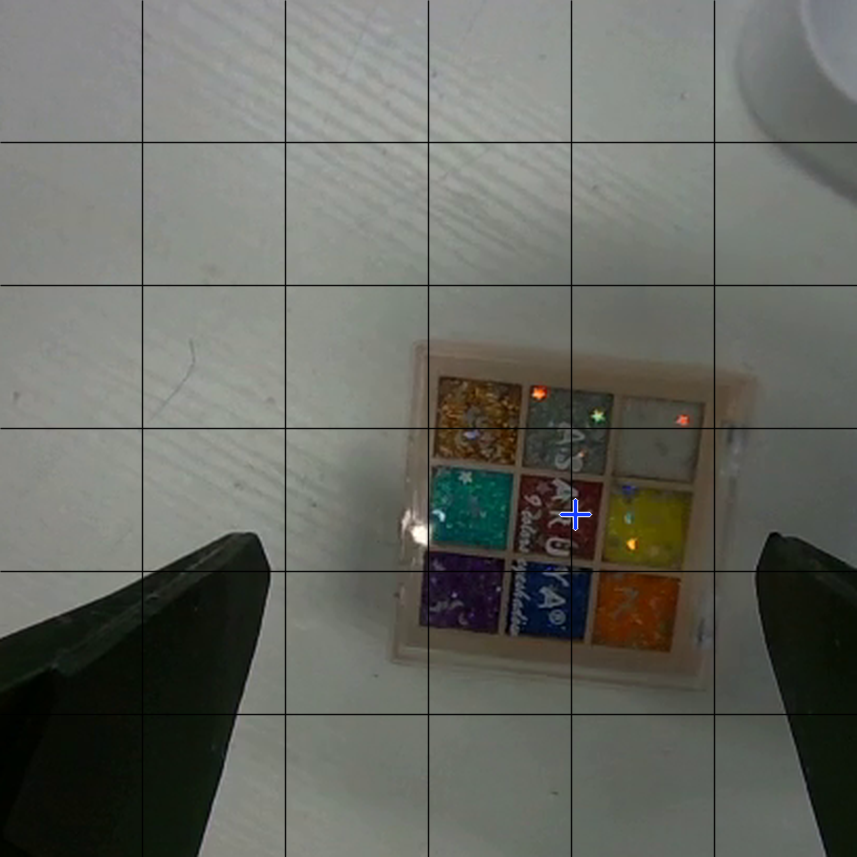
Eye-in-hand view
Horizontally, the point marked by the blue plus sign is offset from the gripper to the right.
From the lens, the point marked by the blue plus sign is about 17.8 cm away.
